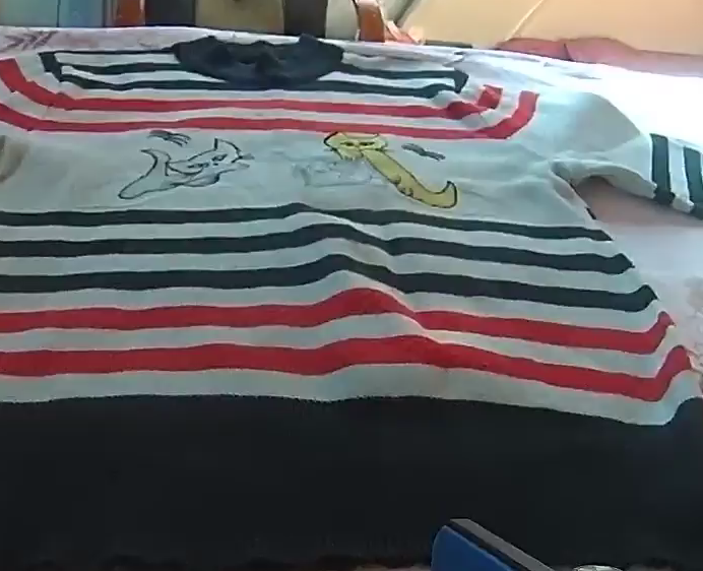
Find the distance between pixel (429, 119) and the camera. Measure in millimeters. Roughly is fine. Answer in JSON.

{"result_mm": 633}

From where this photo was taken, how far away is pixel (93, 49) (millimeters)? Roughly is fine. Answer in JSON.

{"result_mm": 670}

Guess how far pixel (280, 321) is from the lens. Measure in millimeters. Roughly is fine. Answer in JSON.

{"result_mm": 380}

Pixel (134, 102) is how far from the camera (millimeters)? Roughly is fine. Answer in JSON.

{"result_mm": 577}

